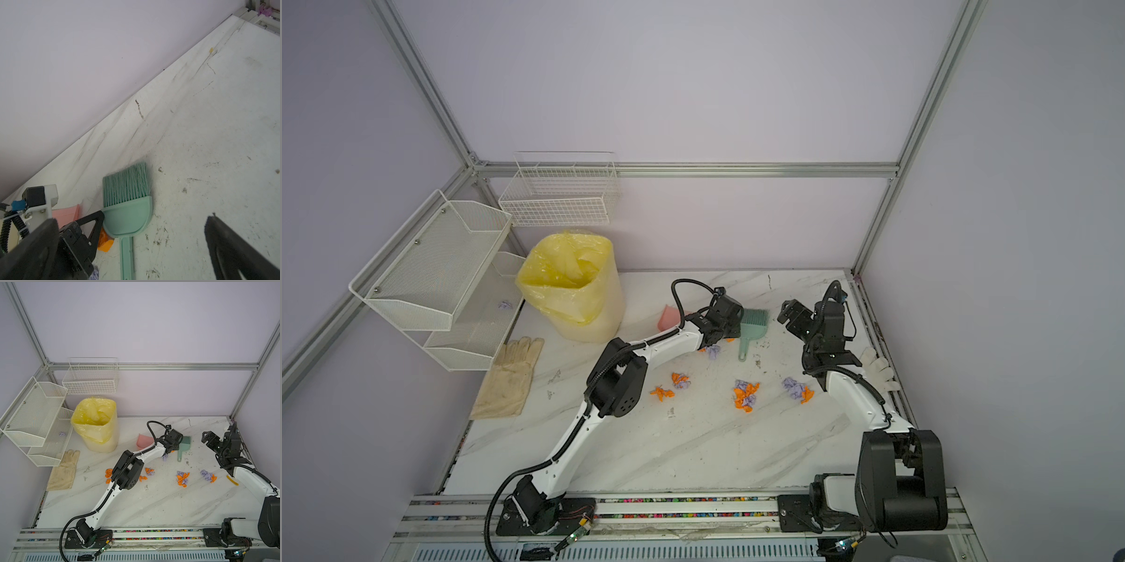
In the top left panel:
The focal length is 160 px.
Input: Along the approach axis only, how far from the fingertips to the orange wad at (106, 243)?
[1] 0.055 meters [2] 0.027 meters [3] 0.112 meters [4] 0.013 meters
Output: 3
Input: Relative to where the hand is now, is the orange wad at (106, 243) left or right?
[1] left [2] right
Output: 1
